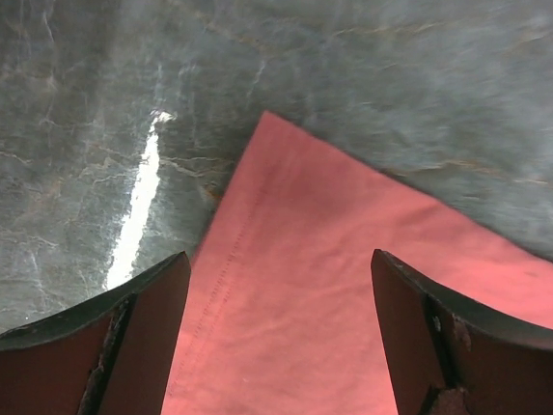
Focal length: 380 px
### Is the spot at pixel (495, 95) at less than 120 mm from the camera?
nope

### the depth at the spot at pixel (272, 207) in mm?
Depth: 168 mm.

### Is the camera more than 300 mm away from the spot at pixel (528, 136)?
nope

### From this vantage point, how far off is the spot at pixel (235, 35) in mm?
Around 147 mm.

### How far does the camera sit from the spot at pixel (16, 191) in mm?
Estimated at 156 mm.

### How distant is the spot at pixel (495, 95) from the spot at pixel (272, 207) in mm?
Looks like 109 mm.

